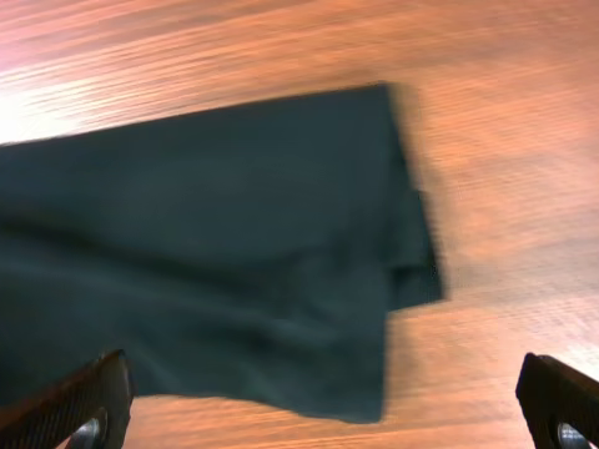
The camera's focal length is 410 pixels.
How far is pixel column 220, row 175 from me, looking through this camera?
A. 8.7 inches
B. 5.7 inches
A
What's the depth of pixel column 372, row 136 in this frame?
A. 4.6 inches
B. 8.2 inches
B
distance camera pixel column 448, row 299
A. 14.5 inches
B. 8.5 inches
B
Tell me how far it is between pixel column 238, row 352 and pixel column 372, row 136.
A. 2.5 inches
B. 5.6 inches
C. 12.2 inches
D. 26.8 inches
B
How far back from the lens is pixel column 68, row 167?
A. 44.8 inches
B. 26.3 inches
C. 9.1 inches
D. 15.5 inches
C
